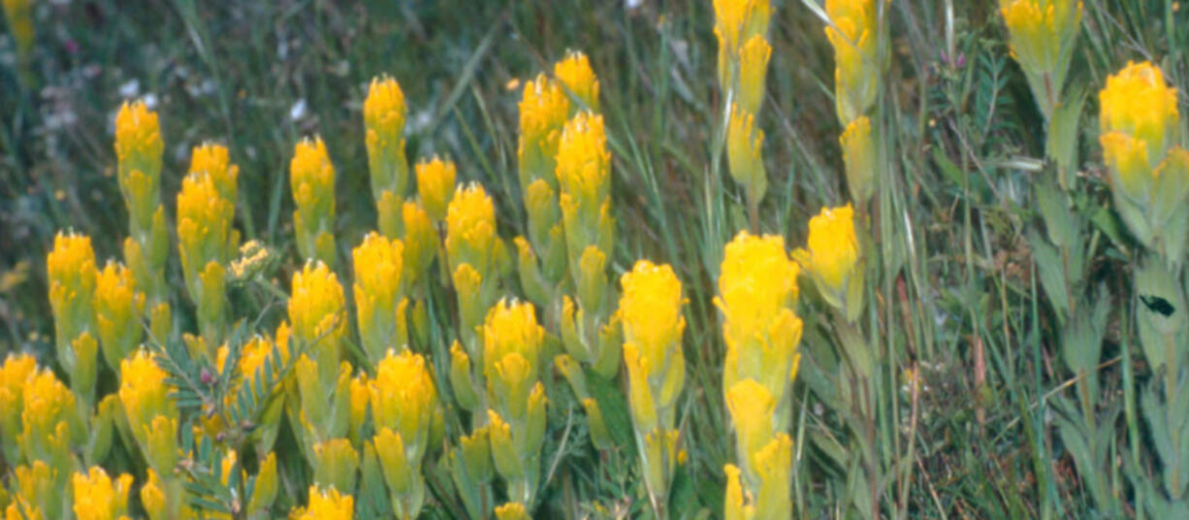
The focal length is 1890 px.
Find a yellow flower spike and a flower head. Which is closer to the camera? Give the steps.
Yellow flower spike: pixel (754, 303), depth ≈ 77.9 cm
Flower head: pixel (471, 229), depth ≈ 92.5 cm
Comparison: 77.9 < 92.5
Closer to the camera: yellow flower spike
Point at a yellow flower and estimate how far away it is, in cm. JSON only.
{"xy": [585, 184], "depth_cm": 89.4}
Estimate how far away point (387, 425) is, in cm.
85.8
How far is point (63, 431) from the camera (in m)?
0.952
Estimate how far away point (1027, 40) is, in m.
0.894
